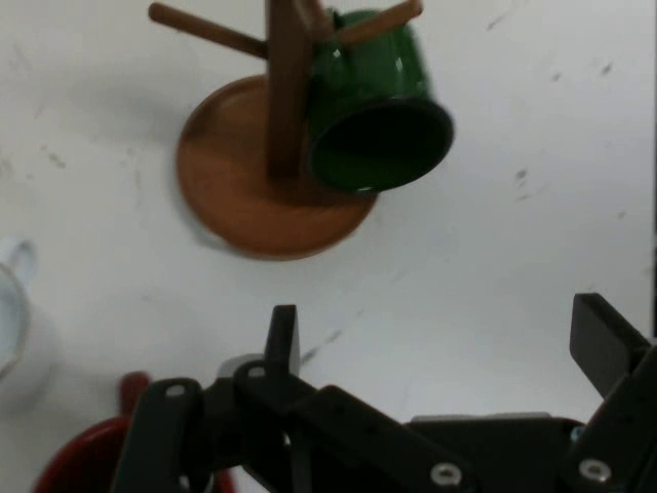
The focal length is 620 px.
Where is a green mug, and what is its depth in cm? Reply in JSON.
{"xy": [382, 133], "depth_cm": 42.3}
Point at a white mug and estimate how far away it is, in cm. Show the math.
Position in the image: (28, 344)
Edges: (27, 240), (27, 406)
Size in the image = 406 - 240 = 166 px
Real size ~ 10.7 cm
Depth = focal length * real size / size in the image = 620 * 10.7 / 166 = 40.0 cm
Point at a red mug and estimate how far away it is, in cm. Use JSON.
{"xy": [83, 466], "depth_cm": 30.0}
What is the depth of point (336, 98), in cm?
34.6
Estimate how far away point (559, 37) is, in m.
0.555
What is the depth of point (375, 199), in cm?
45.3
